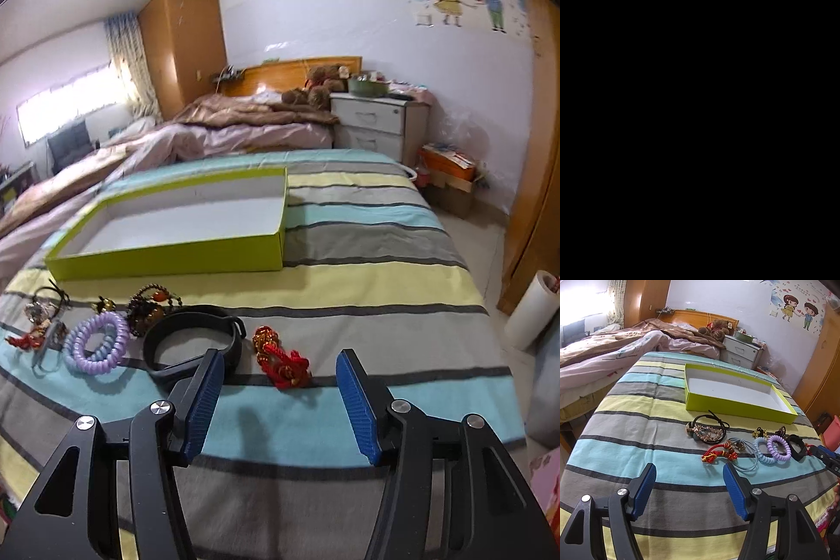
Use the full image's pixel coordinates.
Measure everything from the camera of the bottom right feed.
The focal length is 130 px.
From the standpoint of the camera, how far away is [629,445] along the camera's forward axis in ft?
0.48

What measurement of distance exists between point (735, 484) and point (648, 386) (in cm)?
23.8

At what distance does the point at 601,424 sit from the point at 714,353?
1.27m

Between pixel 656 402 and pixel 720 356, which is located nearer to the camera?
pixel 656 402

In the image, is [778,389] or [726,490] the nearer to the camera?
[726,490]

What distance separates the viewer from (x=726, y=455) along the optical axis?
16.5 centimetres

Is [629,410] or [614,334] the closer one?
[629,410]

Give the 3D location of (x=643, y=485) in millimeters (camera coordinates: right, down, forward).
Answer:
(-39, 45, 77)

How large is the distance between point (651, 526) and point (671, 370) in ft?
1.13

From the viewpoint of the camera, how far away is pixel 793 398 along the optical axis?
134.0 cm

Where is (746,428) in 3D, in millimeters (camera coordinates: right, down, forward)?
(85, 14, 231)

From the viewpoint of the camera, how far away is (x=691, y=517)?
105 mm

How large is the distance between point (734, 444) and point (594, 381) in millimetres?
623

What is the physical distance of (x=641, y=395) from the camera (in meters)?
0.22

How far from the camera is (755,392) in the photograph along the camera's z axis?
0.36 m

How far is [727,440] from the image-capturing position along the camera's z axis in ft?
0.61

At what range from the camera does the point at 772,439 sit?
0.656ft
